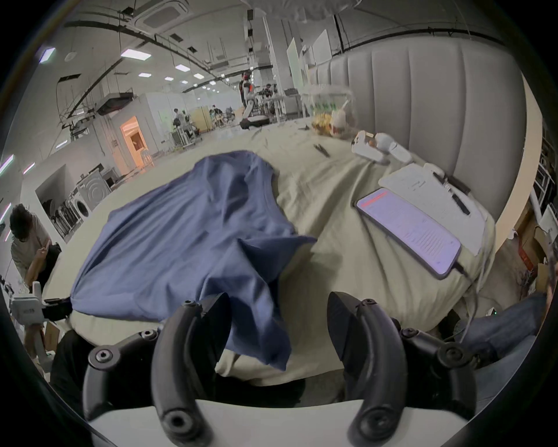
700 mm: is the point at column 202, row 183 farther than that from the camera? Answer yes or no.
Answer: no
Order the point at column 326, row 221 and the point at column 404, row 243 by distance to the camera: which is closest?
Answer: point at column 404, row 243
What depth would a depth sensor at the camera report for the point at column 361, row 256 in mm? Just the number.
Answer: 167
